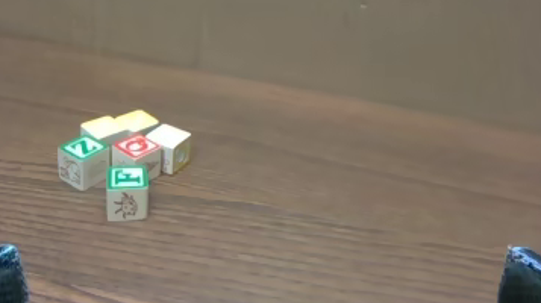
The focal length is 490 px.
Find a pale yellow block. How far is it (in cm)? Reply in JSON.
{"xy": [137, 120], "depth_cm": 46.2}
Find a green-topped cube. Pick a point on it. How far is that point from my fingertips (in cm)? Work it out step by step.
Where the fingertips would meet: at (258, 274), depth: about 9.5 cm
Green-topped cube: at (128, 185), depth: about 37.0 cm
Ahead = object depth - fingertip depth = 37.0 - 9.5 = 27.5 cm
Right of the fingertips: about -9.9 cm
Down from the fingertips: about 3.5 cm
Distance = sqrt(ahead^2 + right^2 + down^2) = sqrt(27.5^2 + (-9.9)^2 + 3.5^2) = 29.4 cm
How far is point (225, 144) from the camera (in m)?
0.50
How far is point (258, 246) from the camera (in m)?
0.38
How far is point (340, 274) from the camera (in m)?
0.36
